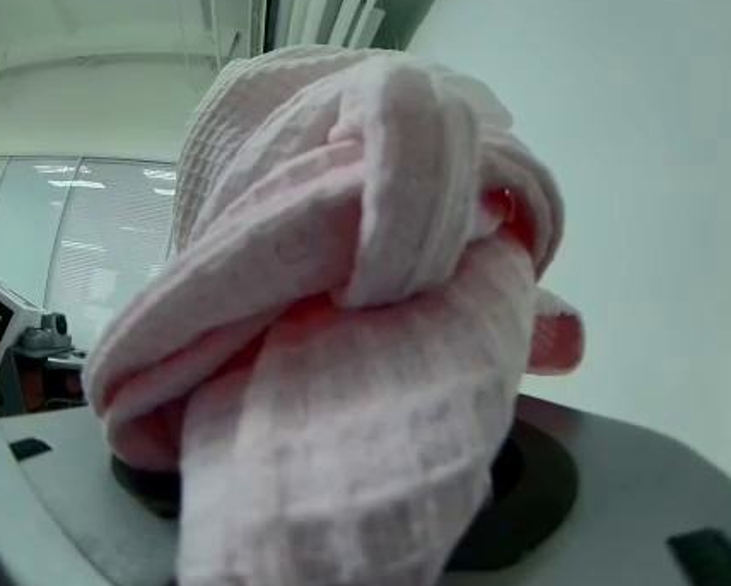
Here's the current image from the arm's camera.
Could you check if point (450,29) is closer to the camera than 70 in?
Yes.
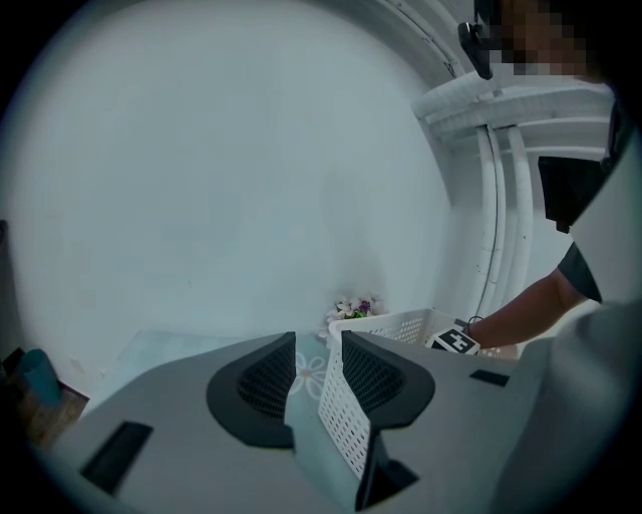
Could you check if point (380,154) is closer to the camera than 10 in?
No.
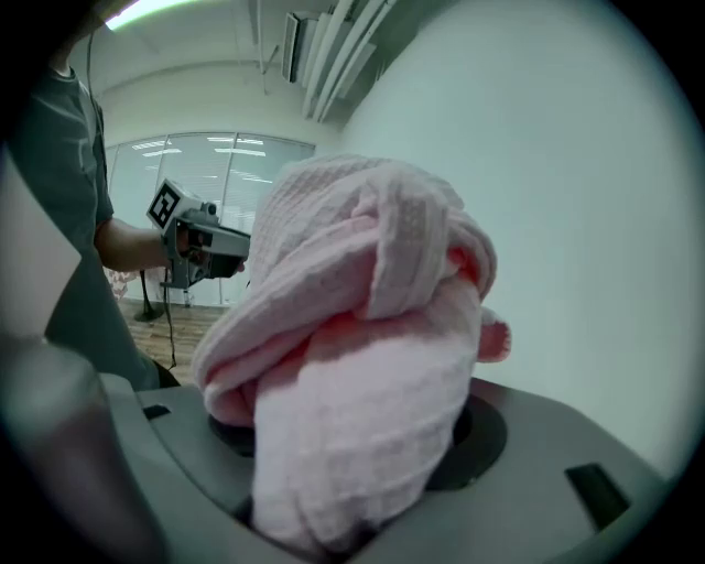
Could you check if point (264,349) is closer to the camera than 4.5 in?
Yes.
